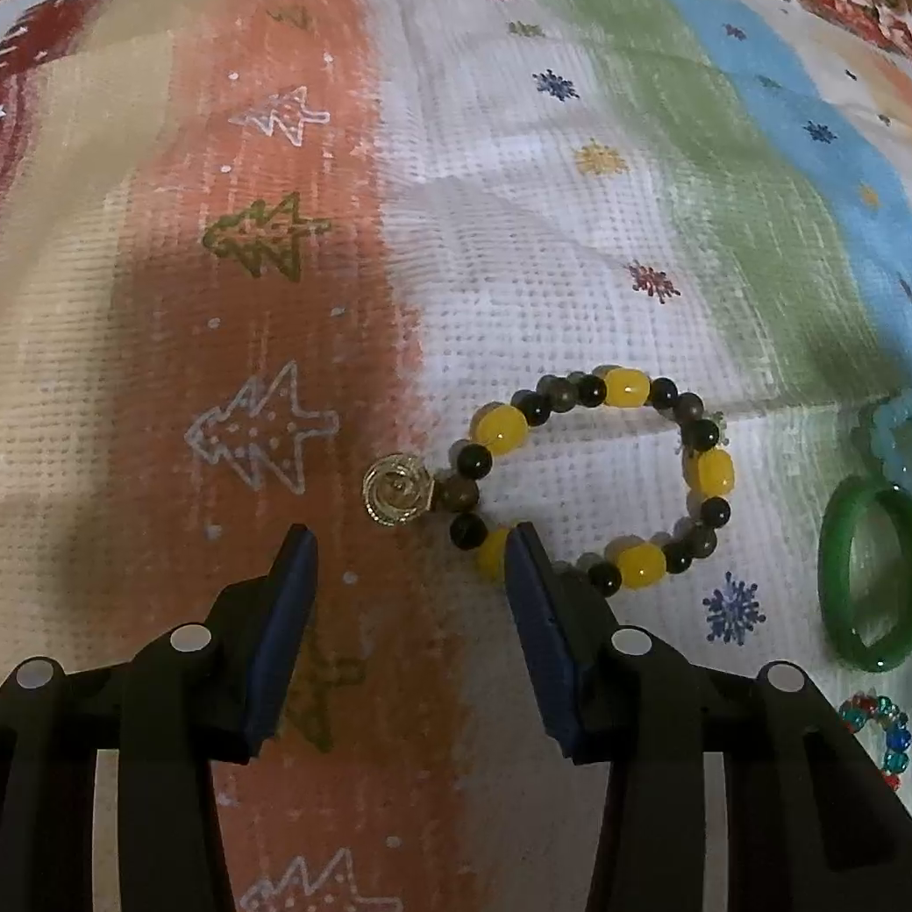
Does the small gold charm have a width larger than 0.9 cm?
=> Yes.
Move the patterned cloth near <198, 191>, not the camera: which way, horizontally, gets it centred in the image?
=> right
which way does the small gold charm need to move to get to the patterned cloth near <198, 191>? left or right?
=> left
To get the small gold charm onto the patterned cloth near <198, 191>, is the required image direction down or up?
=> up
